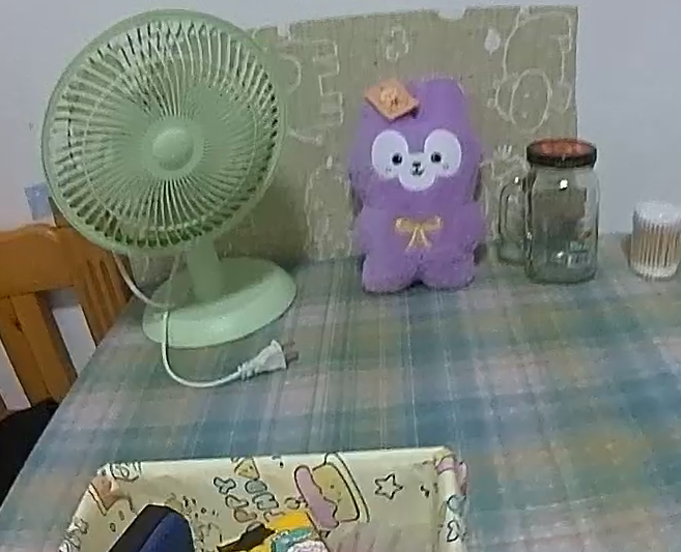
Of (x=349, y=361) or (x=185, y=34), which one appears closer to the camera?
(x=185, y=34)

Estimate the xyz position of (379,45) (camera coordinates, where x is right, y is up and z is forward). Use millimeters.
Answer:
(36, 253, 666)

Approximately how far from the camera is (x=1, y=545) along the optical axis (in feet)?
1.340

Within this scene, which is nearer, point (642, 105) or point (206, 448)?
point (206, 448)

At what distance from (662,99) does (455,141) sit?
26.2cm

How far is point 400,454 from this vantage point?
307 mm

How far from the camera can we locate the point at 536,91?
2.209 feet

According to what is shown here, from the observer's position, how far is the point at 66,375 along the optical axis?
2.779ft

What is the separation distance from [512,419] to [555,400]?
41mm

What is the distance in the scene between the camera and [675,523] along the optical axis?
338mm

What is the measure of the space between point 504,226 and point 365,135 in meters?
0.208

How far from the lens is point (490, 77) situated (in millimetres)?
671

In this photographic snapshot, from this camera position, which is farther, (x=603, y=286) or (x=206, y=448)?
(x=603, y=286)

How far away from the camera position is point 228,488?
0.320 metres

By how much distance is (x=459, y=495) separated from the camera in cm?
27.7

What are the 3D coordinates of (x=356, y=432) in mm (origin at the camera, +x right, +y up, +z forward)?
(10, -119, 477)

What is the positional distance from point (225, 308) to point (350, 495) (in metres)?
0.373

